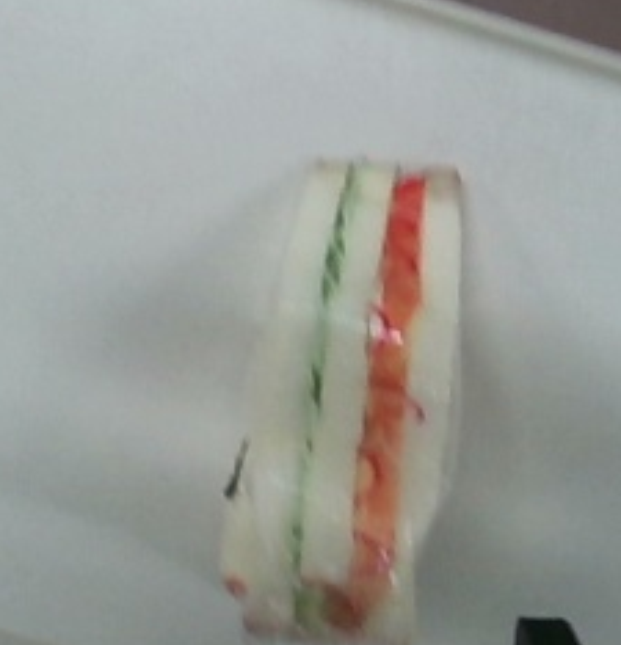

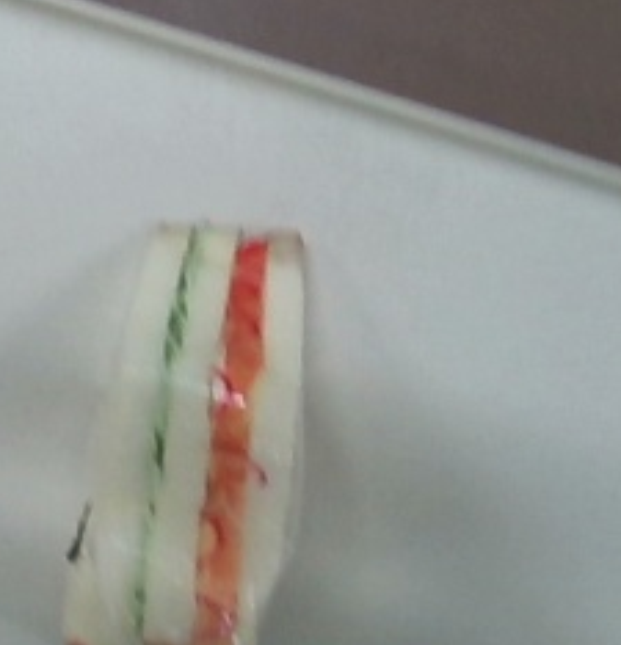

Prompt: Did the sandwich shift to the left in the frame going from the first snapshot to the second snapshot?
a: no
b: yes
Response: b

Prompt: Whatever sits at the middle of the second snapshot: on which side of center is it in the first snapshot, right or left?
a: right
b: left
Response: a

